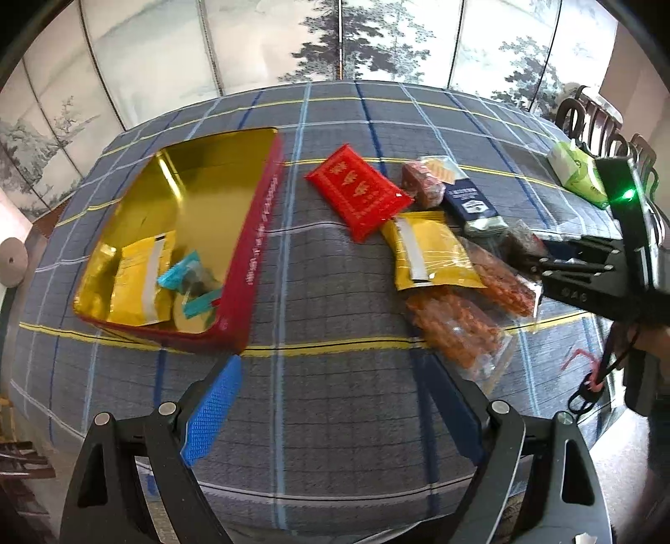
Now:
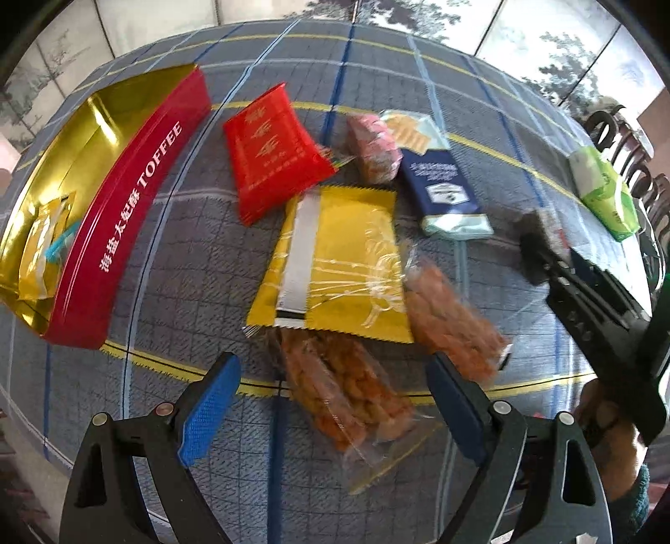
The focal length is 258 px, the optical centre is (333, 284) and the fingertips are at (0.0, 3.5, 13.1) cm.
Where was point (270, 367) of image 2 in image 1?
[406, 327]
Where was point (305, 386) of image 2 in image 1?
[436, 328]
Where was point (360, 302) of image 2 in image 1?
[454, 270]
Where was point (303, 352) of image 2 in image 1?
[431, 306]
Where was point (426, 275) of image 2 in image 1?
[479, 253]
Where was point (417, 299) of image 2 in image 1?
[479, 268]
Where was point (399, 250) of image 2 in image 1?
[460, 242]
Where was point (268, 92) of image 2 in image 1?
[340, 151]
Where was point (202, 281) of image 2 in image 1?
[343, 280]
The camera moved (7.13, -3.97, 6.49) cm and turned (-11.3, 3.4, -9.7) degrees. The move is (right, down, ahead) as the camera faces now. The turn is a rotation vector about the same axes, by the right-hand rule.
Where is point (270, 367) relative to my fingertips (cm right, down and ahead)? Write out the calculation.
In image 1: (406, 327)
Lens distortion: small
Without the rotation = (406, 327) rotated by (11.3, -3.4, 9.7) degrees = (385, 286)
Parallax in x = 385 − 270 = 115 px
Pixels from centre = 385 − 333 = 52 px
Depth = (focal length × move right − pixels from centre × move ahead) ÷ parallax = (258 × 7.13 − 52 × 6.49) ÷ 115 = (1839.54 − 337.48) ÷ 115 = 1502.06 ÷ 115 = 13.1 cm
Right of the camera ≈ -3.4 cm
Down from the camera ≈ 4.4 cm
From the fingertips = (right, down, depth) − fingertips = (-3.4, 4.4, 13.1) − (0.0, 3.5, 13.1) = (-3.4, 0.9, 0.0) cm
Between the fingers? maybe
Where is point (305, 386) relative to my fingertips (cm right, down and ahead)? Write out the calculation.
In image 1: (436, 328)
Lens distortion: too large to triangulate
Estimated depth ≈ 11.1 cm
Right of the camera ≈ -1.3 cm
Down from the camera ≈ 4.6 cm
From the fingertips = (right, down, depth) − fingertips = (-1.3, 4.6, 11.1) − (0.0, 3.5, 13.1) = (-1.3, 1.1, -2.0) cm
Between the fingers? yes
